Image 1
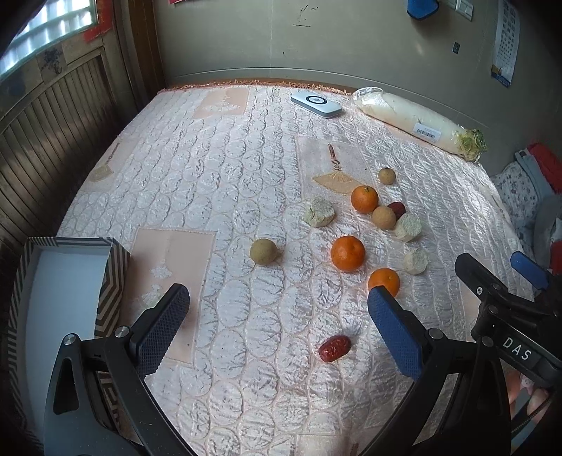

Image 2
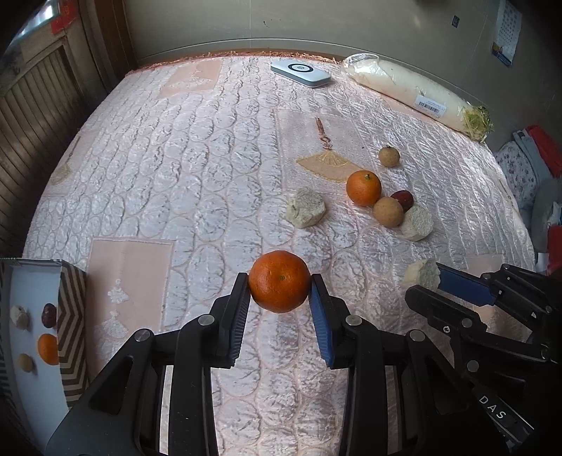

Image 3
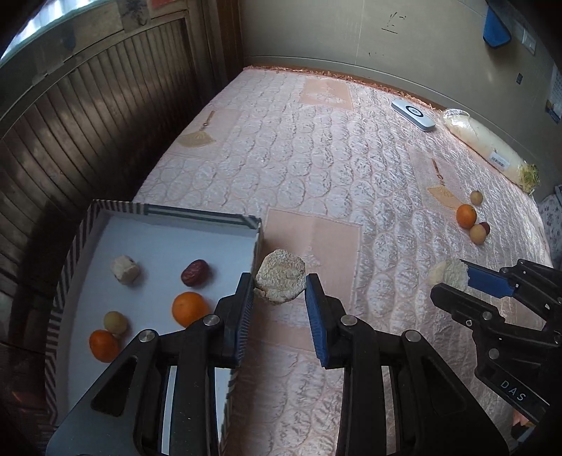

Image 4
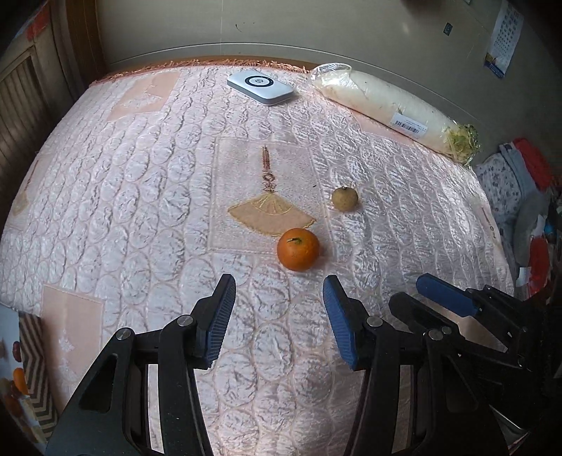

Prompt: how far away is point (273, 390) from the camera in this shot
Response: 12.7 cm

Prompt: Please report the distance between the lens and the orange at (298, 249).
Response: 15.1 cm

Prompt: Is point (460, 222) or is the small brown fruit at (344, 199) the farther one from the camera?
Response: point (460, 222)

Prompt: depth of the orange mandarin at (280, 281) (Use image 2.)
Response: 10.5 cm

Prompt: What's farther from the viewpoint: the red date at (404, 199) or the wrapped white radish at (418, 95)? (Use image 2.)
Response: the wrapped white radish

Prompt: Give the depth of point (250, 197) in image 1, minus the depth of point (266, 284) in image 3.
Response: 13.3 cm

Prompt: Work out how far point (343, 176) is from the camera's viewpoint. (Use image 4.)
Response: 22.2 cm

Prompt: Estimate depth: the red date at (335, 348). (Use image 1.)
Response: 15.2 cm

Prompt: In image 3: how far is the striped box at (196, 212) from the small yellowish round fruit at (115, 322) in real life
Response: 13.7 cm

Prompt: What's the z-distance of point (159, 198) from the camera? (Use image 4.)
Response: 18.0 cm

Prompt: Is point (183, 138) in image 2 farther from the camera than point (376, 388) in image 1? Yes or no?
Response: yes

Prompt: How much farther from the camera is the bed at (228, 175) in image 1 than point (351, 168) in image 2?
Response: 5.4 cm

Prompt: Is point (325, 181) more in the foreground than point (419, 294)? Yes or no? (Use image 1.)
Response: no

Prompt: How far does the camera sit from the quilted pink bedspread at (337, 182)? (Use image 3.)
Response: 25.0 cm

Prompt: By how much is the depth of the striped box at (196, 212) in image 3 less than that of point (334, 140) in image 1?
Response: 13.2 cm

